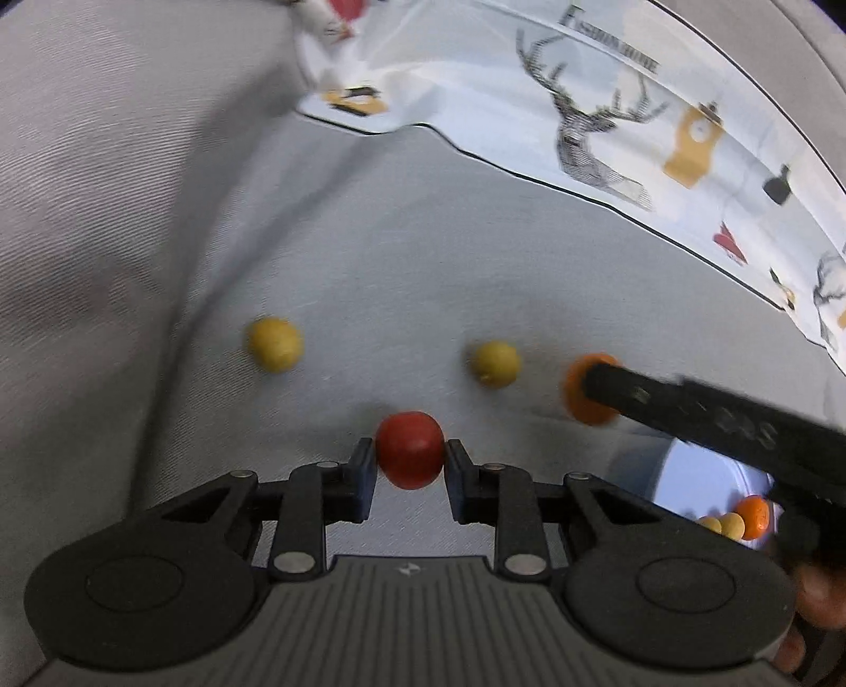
further back: the small round speckled tan-yellow fruit at (274, 342) or the red tomato at (410, 439) ... the small round speckled tan-yellow fruit
the yellow fruit at (495, 363) width across ... 0.027 meters
